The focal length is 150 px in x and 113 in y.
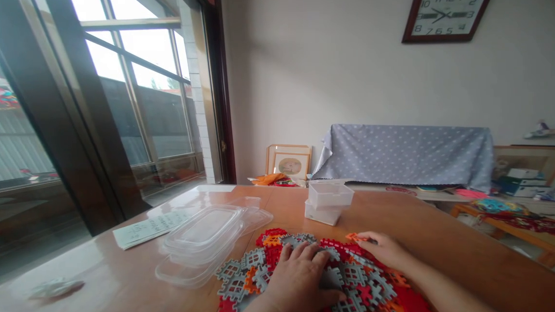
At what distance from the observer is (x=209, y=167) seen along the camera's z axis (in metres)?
1.69

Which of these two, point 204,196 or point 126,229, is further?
point 204,196

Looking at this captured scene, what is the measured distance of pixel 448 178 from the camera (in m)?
1.33

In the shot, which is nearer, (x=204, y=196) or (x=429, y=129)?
(x=204, y=196)

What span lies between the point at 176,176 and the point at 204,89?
1.19m

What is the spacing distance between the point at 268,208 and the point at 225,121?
120.9cm

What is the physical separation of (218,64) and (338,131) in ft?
3.88

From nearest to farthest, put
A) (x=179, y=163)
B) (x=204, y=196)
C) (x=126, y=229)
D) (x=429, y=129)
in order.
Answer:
(x=126, y=229)
(x=204, y=196)
(x=429, y=129)
(x=179, y=163)

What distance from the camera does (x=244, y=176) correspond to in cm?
191.8

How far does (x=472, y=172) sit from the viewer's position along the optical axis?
1.34m

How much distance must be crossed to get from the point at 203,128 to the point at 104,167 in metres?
0.96

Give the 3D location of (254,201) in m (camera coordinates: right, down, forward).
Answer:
(-0.091, 0.250, 0.618)

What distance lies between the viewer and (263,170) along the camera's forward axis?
82.13 inches

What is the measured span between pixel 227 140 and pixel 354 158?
1224 mm

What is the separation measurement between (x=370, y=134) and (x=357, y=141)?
13.3cm

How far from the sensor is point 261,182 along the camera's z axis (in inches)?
60.27

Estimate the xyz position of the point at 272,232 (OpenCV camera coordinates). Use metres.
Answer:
(-0.014, 0.300, 0.429)

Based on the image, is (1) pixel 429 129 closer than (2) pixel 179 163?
Yes

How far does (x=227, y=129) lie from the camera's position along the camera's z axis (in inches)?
60.54

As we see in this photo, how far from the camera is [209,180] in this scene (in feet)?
5.70

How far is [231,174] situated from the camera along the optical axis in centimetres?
167.6

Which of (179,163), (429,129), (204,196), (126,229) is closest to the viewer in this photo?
(126,229)

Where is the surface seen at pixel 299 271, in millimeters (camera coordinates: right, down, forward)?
(39, 269, 244)
